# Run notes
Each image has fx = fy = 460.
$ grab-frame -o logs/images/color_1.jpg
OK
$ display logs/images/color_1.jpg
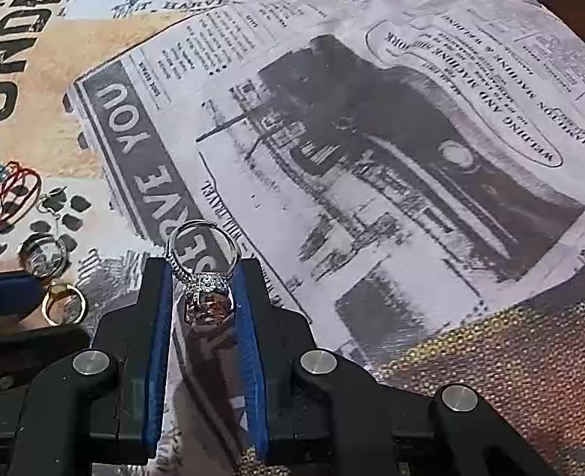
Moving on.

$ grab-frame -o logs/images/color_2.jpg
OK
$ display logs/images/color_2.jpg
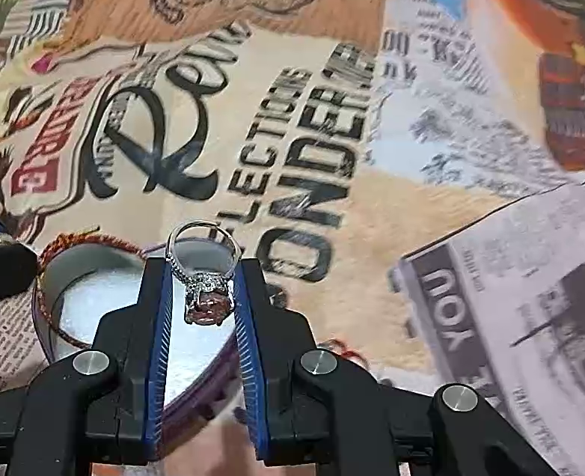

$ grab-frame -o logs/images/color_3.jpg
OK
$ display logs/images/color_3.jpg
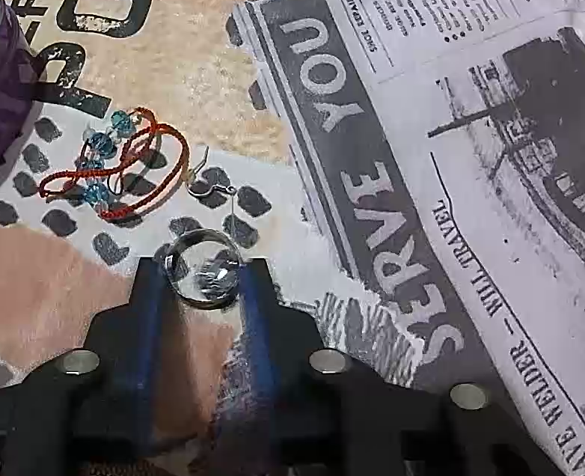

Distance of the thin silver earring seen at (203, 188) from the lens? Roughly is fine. 14 cm.
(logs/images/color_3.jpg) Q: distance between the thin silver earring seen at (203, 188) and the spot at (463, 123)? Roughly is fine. 9 cm.
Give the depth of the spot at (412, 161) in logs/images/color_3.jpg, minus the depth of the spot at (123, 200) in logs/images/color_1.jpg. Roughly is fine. -5 cm.
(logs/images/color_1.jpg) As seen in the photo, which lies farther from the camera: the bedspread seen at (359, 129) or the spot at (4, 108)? The spot at (4, 108).
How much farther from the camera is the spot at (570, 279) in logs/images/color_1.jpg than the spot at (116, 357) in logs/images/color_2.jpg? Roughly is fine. 3 cm.
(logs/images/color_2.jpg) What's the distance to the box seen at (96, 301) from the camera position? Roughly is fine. 21 cm.
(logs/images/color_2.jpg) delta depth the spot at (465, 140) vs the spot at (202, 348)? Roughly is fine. 9 cm.
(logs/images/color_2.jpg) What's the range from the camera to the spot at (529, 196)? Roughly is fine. 26 cm.
